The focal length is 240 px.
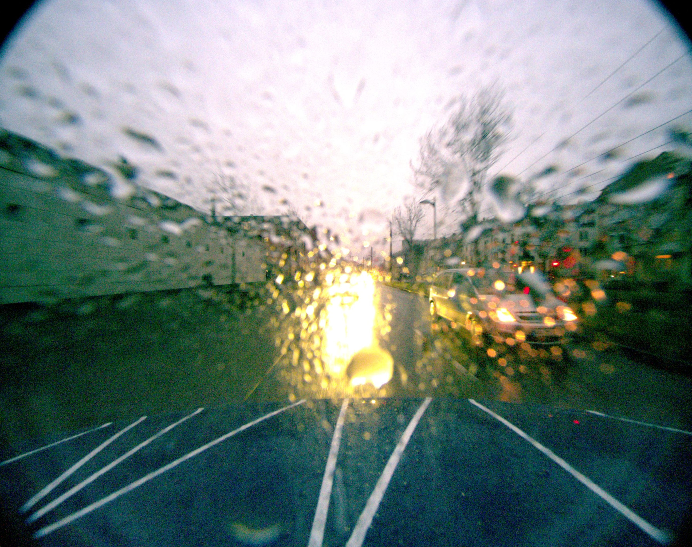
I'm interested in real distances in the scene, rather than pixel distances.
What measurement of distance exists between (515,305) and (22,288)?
16121 millimetres

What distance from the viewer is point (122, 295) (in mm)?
13000

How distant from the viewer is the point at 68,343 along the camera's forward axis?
5512mm

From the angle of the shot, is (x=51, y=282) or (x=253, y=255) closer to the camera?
(x=51, y=282)

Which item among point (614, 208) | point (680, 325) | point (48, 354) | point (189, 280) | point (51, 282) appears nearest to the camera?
point (48, 354)

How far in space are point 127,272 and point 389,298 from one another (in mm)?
14899

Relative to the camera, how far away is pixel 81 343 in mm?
5482

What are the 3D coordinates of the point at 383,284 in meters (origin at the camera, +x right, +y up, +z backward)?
(4.89, -1.10, -33.14)

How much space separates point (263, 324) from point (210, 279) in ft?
43.4

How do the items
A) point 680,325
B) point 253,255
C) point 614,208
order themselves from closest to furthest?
point 680,325 → point 253,255 → point 614,208

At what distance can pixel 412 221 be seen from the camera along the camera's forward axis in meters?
22.4

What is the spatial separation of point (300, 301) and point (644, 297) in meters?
18.4

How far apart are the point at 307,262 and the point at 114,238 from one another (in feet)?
184

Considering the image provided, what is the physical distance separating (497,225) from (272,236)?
5637cm

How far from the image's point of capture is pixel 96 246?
38.3 feet

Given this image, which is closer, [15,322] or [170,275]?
[15,322]

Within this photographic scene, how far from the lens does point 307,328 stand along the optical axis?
7.60 meters

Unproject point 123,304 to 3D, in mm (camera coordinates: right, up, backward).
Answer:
(-10737, -1328, -11643)

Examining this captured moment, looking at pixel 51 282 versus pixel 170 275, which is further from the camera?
pixel 170 275

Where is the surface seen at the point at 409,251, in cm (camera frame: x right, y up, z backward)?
(607, 244, -2367)

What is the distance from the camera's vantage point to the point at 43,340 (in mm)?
5596

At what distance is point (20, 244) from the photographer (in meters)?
8.99

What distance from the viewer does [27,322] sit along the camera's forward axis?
24.0 feet
